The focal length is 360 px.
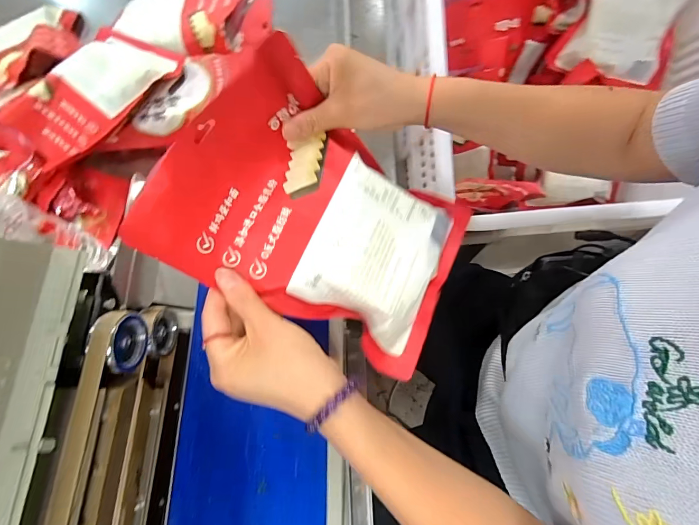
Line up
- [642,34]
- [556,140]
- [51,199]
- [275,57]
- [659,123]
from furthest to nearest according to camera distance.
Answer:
[642,34]
[51,199]
[556,140]
[659,123]
[275,57]

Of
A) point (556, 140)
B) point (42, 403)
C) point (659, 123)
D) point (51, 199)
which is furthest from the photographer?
point (51, 199)

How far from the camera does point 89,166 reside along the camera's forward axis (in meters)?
0.564

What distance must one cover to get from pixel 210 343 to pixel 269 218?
0.109 metres

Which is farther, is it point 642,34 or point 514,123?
point 642,34

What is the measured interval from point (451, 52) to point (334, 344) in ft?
1.845

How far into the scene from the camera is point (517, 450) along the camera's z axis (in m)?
0.341

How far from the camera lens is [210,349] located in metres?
0.257

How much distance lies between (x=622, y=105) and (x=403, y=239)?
0.737 feet

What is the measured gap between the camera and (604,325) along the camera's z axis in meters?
0.235

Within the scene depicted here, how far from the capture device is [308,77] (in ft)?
0.991

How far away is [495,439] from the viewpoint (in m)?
0.391

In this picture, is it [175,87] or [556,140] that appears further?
[175,87]

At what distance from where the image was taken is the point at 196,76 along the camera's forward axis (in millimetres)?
561

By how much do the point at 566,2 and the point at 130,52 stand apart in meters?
0.758

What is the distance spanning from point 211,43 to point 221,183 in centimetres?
45.6

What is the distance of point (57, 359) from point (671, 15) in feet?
2.860

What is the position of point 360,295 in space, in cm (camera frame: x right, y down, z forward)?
(0.8, 2.8, 30.5)

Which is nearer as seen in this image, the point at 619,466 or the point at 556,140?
the point at 619,466

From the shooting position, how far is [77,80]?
50.4cm

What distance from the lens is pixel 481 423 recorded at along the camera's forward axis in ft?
1.376

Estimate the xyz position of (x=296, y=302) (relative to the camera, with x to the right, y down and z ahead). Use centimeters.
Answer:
(-4.5, 3.3, 30.3)

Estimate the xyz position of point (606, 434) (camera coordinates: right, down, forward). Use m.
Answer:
(0.140, 0.094, 0.203)
